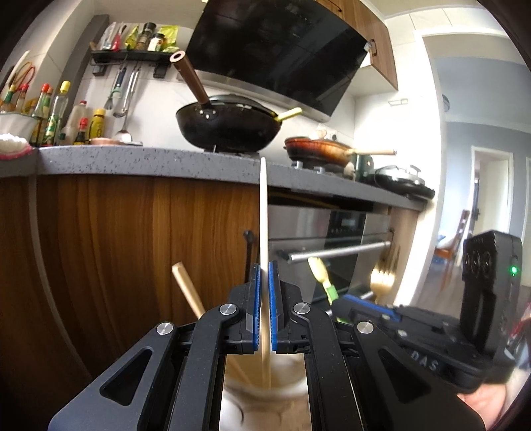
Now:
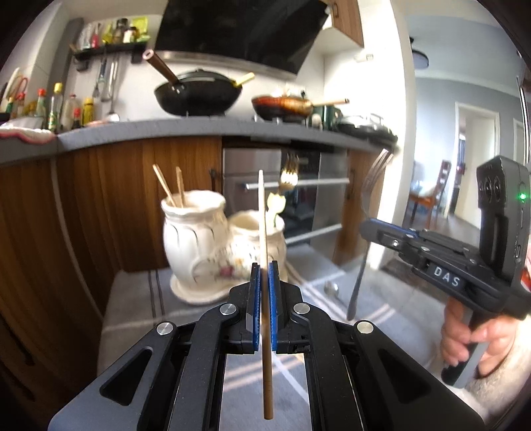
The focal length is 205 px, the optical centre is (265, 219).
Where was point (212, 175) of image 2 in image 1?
[248, 239]
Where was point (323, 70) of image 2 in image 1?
[353, 113]
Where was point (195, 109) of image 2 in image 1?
[225, 144]
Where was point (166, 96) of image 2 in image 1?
[190, 122]
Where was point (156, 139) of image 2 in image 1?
[175, 180]
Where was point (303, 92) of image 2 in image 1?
[334, 136]
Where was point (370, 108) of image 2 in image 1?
[406, 158]
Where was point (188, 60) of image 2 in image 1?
[216, 84]
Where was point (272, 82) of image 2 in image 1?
[304, 122]
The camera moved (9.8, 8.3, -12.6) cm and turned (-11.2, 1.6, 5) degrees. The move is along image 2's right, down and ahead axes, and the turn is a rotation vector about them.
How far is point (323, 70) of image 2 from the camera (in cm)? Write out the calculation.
Match in image 1: (353, 113)
Lens distortion: too large to triangulate
Depth by eye ≈ 126.0 cm
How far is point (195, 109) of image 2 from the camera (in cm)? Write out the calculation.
Match in image 1: (225, 144)
Lens distortion: too large to triangulate
Depth by eye ≈ 63.9 cm
